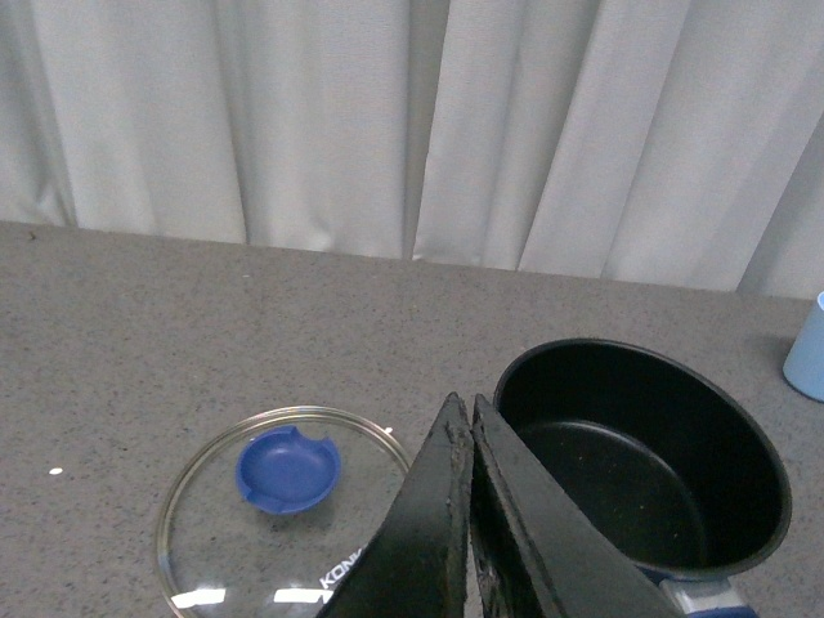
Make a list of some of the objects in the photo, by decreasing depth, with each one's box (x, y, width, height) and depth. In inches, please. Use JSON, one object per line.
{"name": "light blue cup", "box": [783, 292, 41, 110], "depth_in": 18.6}
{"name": "black cooking pot", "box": [494, 340, 298, 242], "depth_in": 15.2}
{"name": "glass pot lid", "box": [154, 406, 255, 212], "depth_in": 12.2}

